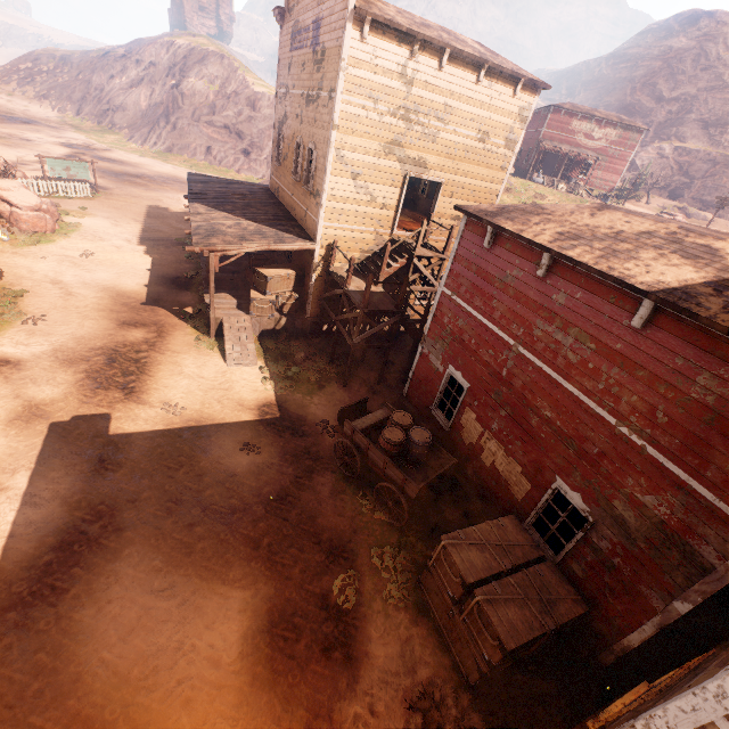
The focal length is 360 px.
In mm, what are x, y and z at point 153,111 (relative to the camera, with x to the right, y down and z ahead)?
(-30089, -36091, 51906)

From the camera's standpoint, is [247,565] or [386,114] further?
[386,114]

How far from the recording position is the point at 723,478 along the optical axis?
198 inches

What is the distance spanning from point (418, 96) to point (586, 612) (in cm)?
1527

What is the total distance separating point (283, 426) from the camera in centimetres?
1156

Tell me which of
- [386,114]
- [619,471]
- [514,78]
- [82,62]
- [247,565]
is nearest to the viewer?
[619,471]

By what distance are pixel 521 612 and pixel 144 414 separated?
1067 cm

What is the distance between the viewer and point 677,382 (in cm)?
546

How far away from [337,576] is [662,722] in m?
6.04

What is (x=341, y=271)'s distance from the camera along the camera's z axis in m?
14.7

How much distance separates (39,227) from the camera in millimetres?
19297

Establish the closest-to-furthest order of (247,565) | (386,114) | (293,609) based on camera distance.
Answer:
1. (293,609)
2. (247,565)
3. (386,114)

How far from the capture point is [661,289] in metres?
5.52

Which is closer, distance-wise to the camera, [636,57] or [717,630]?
[717,630]

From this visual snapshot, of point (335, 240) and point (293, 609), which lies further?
point (335, 240)

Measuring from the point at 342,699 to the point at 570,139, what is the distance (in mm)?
49577

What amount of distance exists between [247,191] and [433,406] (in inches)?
655

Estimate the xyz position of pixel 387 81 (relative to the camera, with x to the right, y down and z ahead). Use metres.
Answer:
(0.77, -9.35, 12.04)

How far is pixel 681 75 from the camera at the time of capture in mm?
57062

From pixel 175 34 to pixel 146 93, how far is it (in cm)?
1679

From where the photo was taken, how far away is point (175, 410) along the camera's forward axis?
11.1 meters

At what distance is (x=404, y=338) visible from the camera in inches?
715

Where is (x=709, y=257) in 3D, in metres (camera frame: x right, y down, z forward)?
(5.69, -1.76, 6.02)
